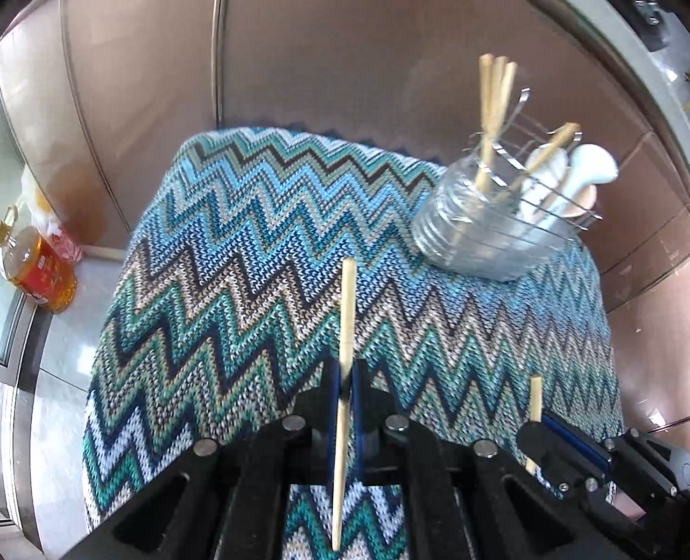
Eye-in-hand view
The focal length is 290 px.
(1) Report the point-to-point distance between the spot at (119, 318) and the spot at (448, 69). (in m)
Solution: 0.380
(2) Report the point-to-point distance between the spot at (553, 188) and the pale wooden chopstick at (348, 314). (in m)
Solution: 0.226
(3) Report the point-to-point distance between the spot at (139, 147) and the spot at (236, 100). (in m)
Solution: 0.188
(4) Report the point-to-point distance between the spot at (304, 349) and the spot at (254, 75). (in m)
Solution: 0.294
(5) Which is nearer to us in this shot, the spot at (448, 69) or the pale wooden chopstick at (348, 314)?
Solution: pale wooden chopstick at (348, 314)
(6) What distance is the spot at (119, 318) from the camera at? (in m)
Solution: 0.164
(7) 0.8 m — is the spot at (139, 147) closer than that to the camera?
Solution: yes
(8) What's the distance from my viewpoint to the spot at (553, 188)? (in m)
Solution: 0.200
